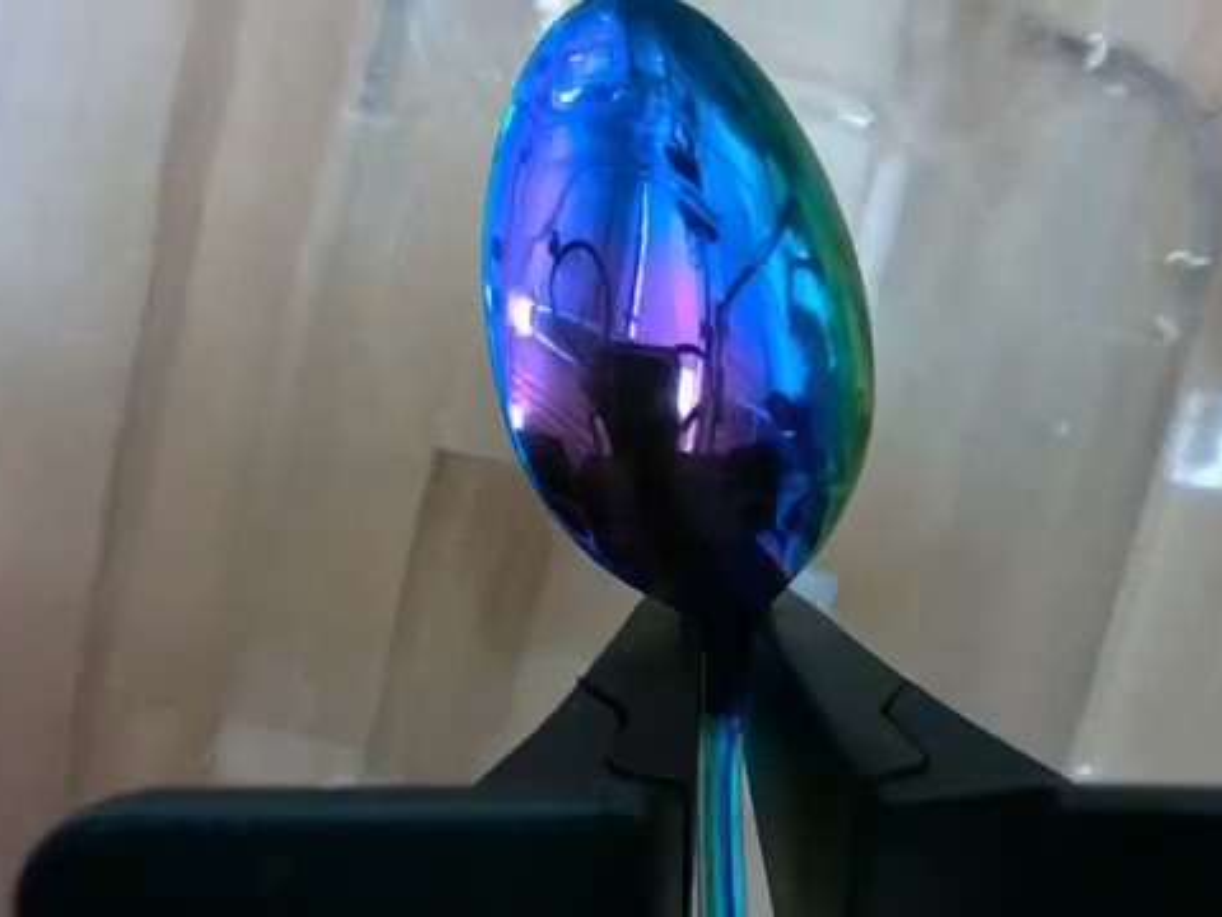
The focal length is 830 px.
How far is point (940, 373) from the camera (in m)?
0.139
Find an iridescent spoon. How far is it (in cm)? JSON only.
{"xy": [675, 294], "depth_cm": 8.1}
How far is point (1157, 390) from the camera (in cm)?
14.2
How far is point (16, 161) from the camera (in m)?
0.122
